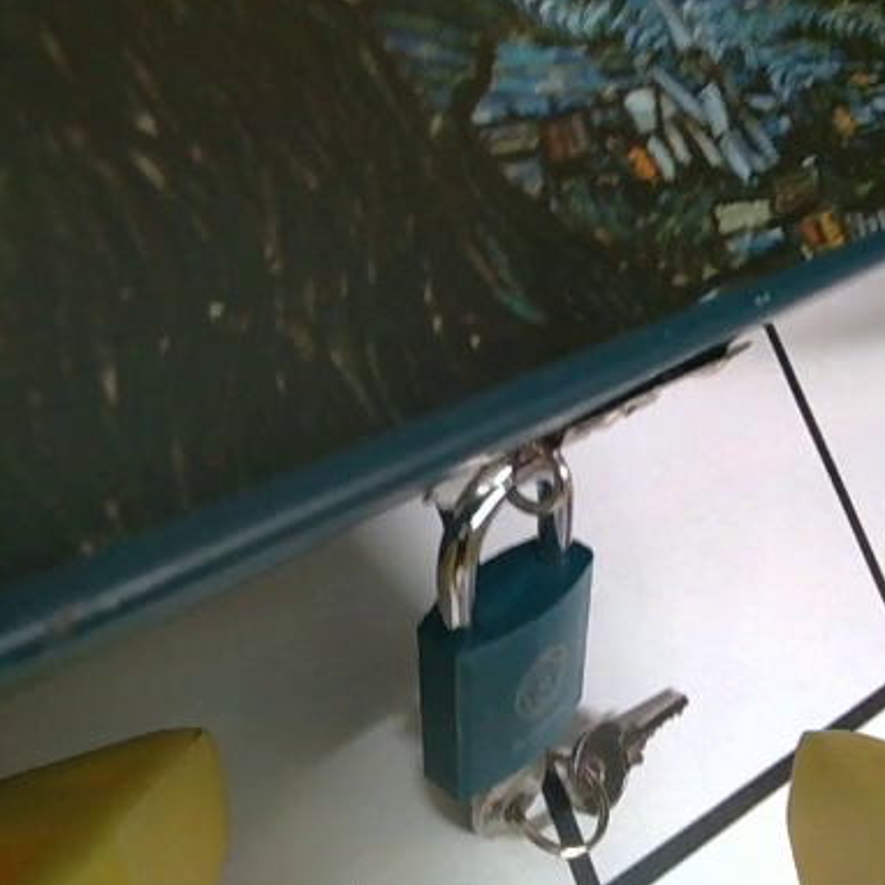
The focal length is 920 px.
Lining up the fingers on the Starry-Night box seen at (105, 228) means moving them 2.2 centimeters left and 6.1 centimeters up.
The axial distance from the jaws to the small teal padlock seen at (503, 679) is 1.3 centimeters.
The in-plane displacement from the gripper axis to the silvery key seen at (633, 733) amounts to 2.1 centimeters right and 3.4 centimeters down.
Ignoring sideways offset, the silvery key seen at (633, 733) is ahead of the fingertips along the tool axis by 4.1 centimeters.
